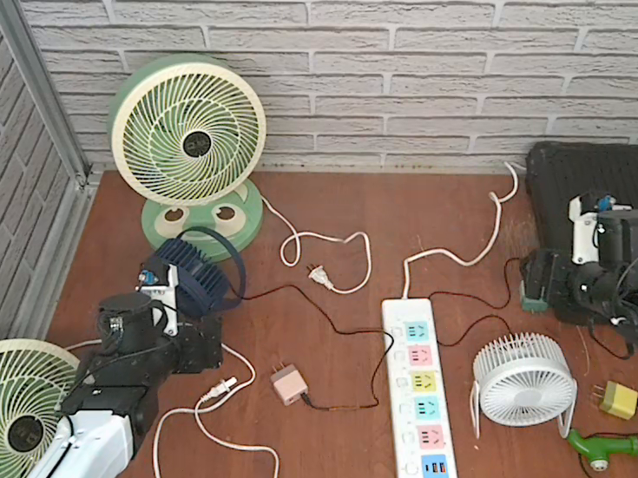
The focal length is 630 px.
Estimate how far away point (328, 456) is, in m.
0.881
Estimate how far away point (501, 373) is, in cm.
82.5
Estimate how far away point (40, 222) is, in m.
1.132
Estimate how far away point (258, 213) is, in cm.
113.4
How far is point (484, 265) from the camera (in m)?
1.106
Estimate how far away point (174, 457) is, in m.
0.875
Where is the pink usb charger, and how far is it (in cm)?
(288, 381), 92.7 cm
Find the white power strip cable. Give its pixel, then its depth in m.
(504, 199), 1.182 m
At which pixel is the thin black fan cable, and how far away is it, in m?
(271, 291), 1.020 m
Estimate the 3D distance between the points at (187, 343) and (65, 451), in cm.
25.7
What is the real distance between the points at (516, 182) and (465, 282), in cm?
23.7
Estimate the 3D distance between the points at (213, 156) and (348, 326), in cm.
34.3
